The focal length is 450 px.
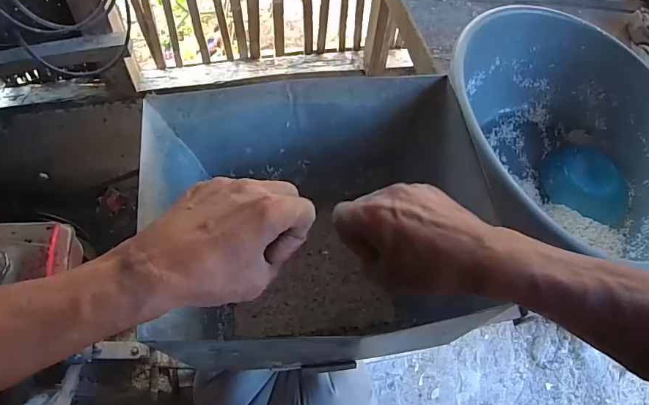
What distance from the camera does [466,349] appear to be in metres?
1.337

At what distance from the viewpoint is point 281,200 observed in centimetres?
27.6

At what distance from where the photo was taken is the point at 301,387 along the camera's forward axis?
0.791 m

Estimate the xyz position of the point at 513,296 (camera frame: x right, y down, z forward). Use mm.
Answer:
(124, 63, 272)

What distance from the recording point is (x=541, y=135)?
2.365 ft

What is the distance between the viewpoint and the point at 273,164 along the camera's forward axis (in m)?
0.464

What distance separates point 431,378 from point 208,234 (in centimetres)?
123.3

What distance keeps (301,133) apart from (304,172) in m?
0.057

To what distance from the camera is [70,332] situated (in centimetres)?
20.9

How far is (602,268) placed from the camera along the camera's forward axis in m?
0.263

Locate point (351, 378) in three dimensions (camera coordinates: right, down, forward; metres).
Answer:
(0.059, 0.323, 0.783)

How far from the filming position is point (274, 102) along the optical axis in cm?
40.5

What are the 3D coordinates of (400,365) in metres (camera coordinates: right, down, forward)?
(0.233, 0.475, 1.243)

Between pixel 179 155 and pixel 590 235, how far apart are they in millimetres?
562

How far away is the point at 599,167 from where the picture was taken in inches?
24.75

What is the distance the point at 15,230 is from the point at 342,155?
2.300 ft
